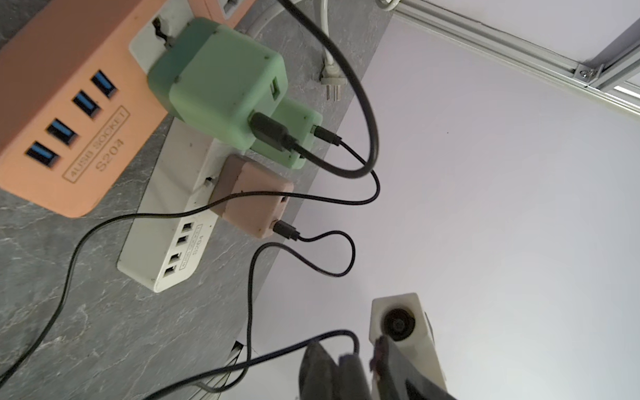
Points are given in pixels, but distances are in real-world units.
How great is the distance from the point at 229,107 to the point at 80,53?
54mm

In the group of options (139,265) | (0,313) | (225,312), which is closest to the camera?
(0,313)

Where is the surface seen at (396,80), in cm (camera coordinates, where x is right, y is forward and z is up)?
(15.7, 69.7, 22.8)

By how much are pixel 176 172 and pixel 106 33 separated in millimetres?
107

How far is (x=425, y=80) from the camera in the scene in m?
0.690

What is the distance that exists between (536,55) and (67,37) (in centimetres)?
74.9

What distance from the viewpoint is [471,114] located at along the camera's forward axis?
0.678 metres

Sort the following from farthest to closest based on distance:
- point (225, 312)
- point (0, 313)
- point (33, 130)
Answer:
point (225, 312) > point (0, 313) > point (33, 130)

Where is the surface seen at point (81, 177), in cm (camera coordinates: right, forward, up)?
(-9.6, 14.4, 0.9)

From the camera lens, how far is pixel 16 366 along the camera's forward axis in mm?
201

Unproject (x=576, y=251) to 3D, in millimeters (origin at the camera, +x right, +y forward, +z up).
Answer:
(473, 648, -88)

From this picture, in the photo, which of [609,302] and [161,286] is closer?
[161,286]

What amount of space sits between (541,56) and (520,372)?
21.66 inches

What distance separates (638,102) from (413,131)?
39.8 centimetres

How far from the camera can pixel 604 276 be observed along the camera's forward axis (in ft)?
2.102

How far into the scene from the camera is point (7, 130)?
115 millimetres

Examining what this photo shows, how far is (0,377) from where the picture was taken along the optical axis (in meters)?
0.197

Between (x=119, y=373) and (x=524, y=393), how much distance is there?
0.672m

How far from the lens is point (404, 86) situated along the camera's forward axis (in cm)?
69.6

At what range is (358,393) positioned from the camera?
76mm

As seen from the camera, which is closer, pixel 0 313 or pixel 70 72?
pixel 70 72

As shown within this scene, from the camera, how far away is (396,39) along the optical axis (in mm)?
698

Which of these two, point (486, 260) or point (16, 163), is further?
point (486, 260)
